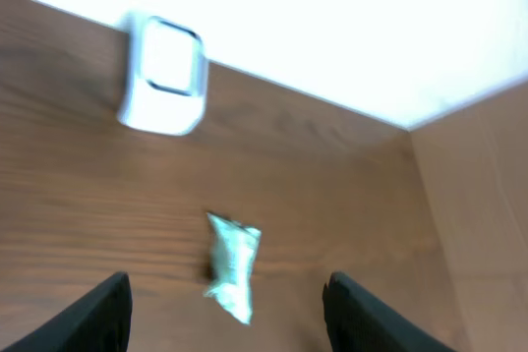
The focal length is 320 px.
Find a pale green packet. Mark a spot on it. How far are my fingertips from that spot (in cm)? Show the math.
Where the fingertips would meet: at (222, 290), depth: about 9.5 cm
Pale green packet: at (235, 249), depth: about 41.2 cm
Ahead = object depth - fingertip depth = 41.2 - 9.5 = 31.7 cm
Right of the fingertips: about 1.3 cm
Down from the fingertips: about 5.9 cm
Straight-line distance = sqrt(ahead^2 + right^2 + down^2) = sqrt(31.7^2 + 1.3^2 + 5.9^2) = 32.3 cm
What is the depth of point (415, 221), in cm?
82.3
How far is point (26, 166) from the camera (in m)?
0.328
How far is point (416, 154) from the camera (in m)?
0.946
